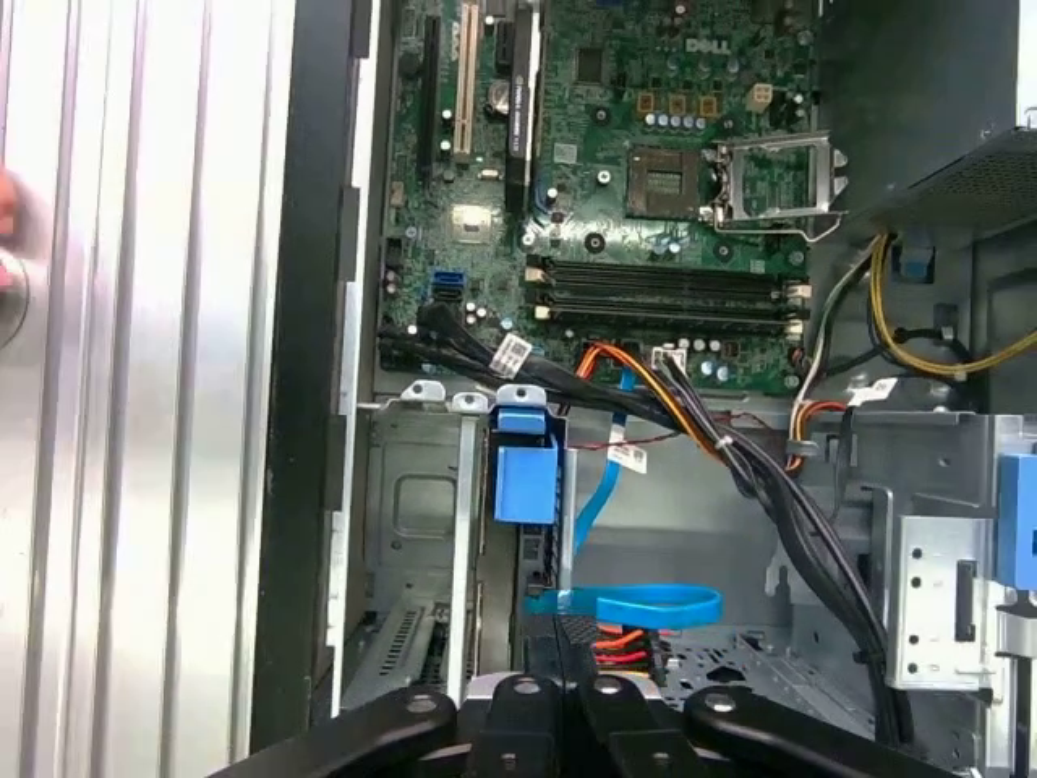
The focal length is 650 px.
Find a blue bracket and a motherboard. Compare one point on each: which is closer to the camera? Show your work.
Blue bracket: at (1016, 469), depth ~ 21.8 cm
Motherboard: at (567, 128), depth ~ 37.1 cm
Depths: 21.8 < 37.1
Closer to the camera: blue bracket
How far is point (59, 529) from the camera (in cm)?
37.5
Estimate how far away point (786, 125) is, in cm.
37.3
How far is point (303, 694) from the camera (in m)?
0.204
